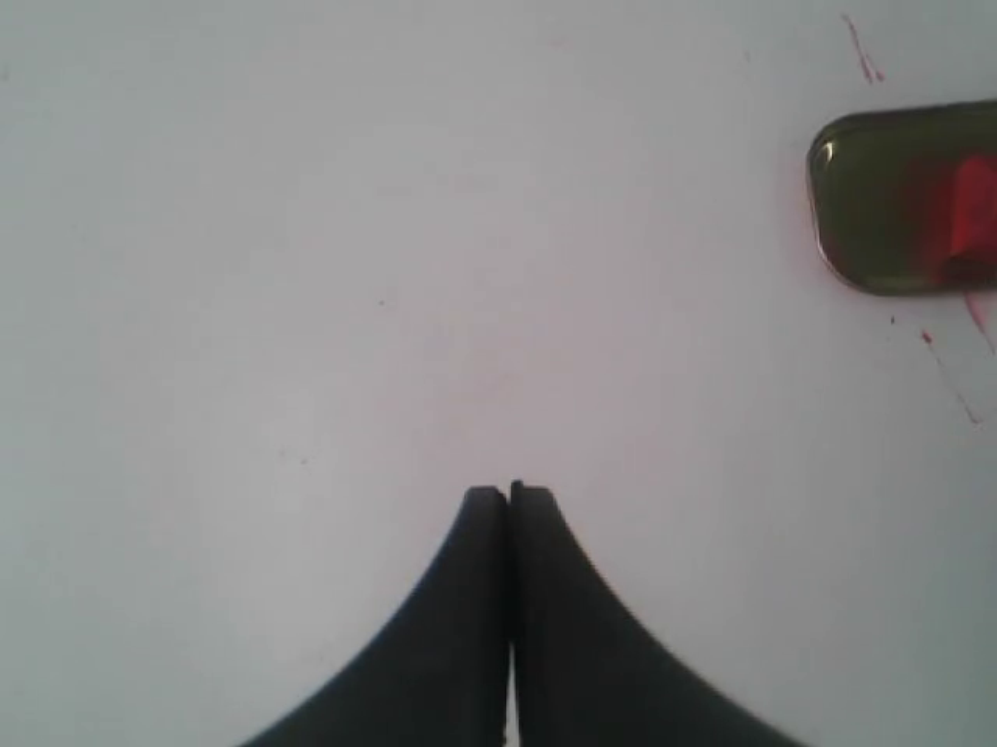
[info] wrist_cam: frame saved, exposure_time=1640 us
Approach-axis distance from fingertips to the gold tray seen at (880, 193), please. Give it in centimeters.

23.9

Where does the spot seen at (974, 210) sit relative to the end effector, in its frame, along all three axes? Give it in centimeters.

right by 20.4; up by 0.6; forward by 23.1

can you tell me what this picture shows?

it's a view down at a pale surface with some reddish marks, a shallow olive-gold tray holding something red at the right edge, and dark gripper fingers at the bottom.

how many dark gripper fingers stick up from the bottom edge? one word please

two

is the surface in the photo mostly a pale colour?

yes, it's mostly a pale whitish grey.

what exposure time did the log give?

the log gives an exposure time of 1640 us.

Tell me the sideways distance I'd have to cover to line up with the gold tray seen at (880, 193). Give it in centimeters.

right by 16.6

